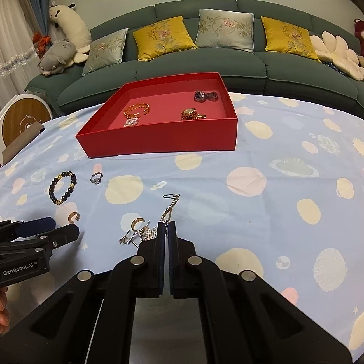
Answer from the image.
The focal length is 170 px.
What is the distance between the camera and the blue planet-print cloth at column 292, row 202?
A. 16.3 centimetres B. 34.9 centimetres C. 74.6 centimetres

A. 16.3 centimetres

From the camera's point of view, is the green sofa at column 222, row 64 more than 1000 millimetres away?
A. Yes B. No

B. No

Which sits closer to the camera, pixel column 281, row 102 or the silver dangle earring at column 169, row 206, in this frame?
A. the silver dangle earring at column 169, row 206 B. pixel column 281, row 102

A. the silver dangle earring at column 169, row 206

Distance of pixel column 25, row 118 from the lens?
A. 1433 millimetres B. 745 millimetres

B. 745 millimetres

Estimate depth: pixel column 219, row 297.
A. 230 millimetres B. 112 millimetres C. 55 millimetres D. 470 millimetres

C. 55 millimetres

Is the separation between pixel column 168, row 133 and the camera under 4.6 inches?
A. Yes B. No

B. No

